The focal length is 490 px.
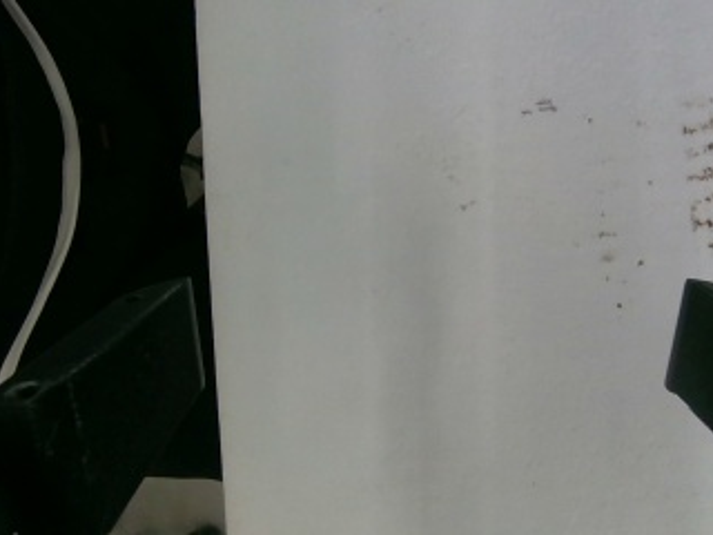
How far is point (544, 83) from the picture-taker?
0.718ft

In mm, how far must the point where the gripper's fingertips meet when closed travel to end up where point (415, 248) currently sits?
113

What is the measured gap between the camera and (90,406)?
66 millimetres

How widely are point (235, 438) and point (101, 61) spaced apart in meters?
0.296

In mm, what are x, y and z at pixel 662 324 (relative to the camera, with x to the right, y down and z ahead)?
(138, 26, 209)

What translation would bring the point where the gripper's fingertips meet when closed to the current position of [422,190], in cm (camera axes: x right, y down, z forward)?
(1.5, -4.2, 11.2)

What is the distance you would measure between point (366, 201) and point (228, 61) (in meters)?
0.096

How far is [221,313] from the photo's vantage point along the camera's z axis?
0.232 metres

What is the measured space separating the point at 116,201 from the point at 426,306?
256 mm

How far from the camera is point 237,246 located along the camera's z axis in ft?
0.763

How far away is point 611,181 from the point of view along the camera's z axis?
214 millimetres

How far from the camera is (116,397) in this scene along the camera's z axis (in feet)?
0.232

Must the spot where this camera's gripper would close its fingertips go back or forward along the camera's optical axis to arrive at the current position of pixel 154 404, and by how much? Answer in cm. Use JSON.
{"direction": "back", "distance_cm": 3.2}

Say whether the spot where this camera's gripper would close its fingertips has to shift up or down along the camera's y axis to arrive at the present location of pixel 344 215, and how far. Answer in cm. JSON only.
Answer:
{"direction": "up", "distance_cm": 3.1}

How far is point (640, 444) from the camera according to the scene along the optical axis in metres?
0.209

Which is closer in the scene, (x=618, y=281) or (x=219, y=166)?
(x=618, y=281)

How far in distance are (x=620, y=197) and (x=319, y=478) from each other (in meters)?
0.189

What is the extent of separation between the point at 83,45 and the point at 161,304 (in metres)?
0.363

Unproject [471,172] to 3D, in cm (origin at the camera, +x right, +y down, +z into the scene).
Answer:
(5.3, -4.4, 22.1)

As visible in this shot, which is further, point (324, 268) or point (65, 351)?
point (324, 268)

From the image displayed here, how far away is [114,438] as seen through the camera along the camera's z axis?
0.070m

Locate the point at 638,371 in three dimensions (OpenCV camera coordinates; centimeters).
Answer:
(12.7, 4.7, 21.0)

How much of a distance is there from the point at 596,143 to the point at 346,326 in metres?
0.142

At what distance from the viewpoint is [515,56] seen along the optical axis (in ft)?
0.724
